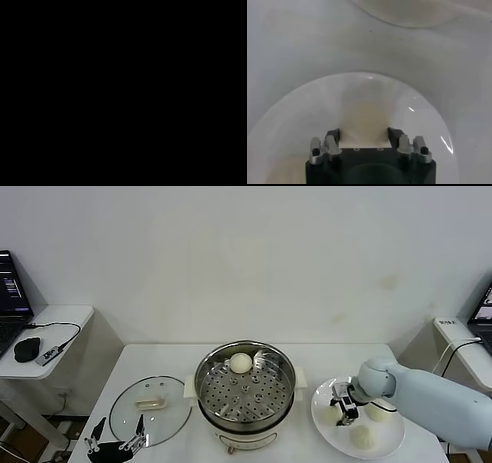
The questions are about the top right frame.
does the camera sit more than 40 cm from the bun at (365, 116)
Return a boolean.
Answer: False
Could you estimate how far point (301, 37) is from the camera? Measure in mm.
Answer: Approximately 223 mm.
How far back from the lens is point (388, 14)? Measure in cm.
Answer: Approximately 25.2 cm.
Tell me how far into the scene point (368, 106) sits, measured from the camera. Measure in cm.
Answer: Approximately 23.8 cm.
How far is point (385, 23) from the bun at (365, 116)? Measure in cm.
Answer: Approximately 14.5 cm.
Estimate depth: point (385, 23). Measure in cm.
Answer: Approximately 25.7 cm.
